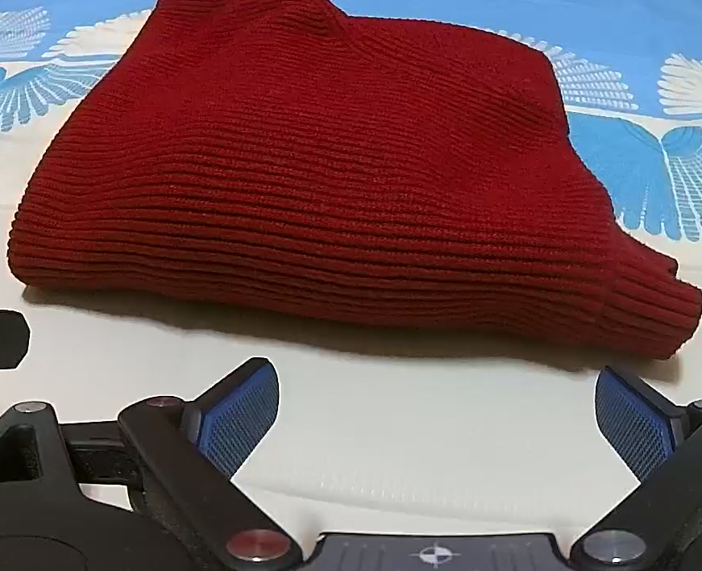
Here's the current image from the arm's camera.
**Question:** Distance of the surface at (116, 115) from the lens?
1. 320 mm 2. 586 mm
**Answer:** 1. 320 mm

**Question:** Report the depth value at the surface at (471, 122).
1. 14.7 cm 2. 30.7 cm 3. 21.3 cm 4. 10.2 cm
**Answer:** 2. 30.7 cm

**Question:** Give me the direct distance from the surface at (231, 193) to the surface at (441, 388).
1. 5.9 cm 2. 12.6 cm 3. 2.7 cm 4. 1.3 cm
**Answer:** 2. 12.6 cm

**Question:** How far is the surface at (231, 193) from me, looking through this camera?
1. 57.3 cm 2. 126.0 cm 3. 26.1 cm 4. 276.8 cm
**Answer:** 3. 26.1 cm

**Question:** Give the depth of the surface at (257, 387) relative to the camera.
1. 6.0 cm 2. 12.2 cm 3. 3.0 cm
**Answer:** 2. 12.2 cm

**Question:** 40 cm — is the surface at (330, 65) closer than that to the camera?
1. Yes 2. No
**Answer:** 1. Yes

